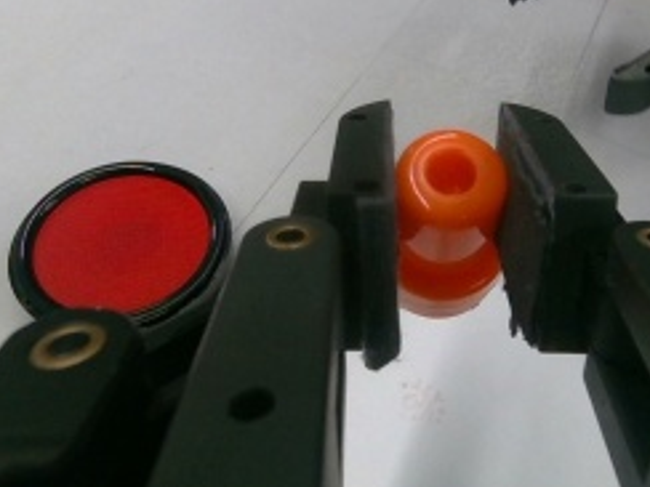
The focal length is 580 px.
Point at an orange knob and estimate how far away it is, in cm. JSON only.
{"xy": [448, 166], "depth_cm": 10.5}
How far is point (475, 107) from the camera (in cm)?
27.4
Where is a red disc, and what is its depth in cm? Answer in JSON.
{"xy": [123, 235], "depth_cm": 19.3}
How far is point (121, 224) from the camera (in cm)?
19.6
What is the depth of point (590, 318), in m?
0.087
